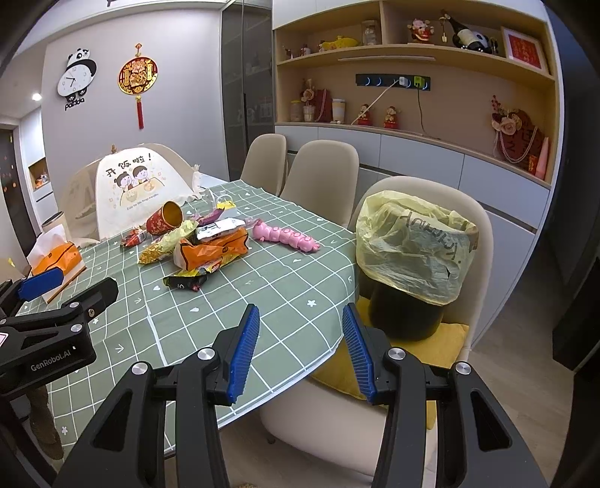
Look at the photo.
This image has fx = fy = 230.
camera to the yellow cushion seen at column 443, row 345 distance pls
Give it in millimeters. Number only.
439
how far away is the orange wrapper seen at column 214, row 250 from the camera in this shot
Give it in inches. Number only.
14.0
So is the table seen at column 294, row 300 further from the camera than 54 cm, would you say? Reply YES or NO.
NO
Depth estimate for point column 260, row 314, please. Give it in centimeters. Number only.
31.9
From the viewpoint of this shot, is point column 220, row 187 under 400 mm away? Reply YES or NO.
NO
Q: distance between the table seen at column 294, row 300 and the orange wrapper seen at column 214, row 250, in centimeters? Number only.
15.0
